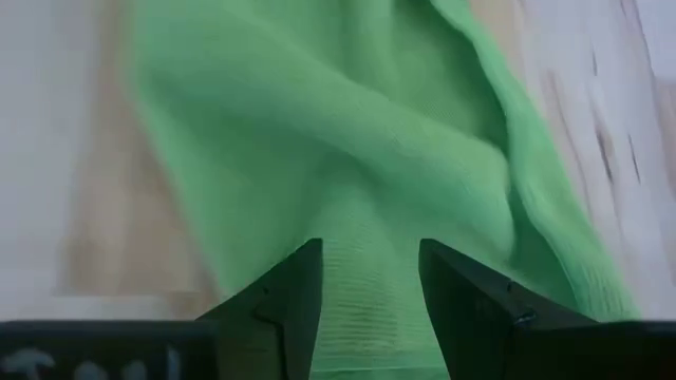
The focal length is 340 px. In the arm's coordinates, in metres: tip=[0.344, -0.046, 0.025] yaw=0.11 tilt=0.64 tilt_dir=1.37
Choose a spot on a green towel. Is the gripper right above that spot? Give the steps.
Green towel: at (345, 127)
Going straight down, the gripper lands at: (352, 254)
Offset right in the image ≈ -0.005 m
Offset up in the image ≈ 0.048 m
Image right, in the arm's axes = (cos(yaw), sin(yaw)) = (cos(0.11), sin(0.11)) = (0.994, 0.110)
Image up, in the arm's axes = (-sin(yaw), cos(yaw)) = (-0.110, 0.994)
Move = offset right · image right + offset up · image up = -0.005 · (0.994, 0.110) + 0.048 · (-0.110, 0.994) = (-0.010, 0.047) m
New position = tip + move = (0.344, -0.046) + (-0.010, 0.047) = (0.334, 0.001) m
Distance to move = √((-0.010)² + 0.047²) = 0.048 m
Lined up (within 0.02 m)? 0.048 ≥ 0.02, so no
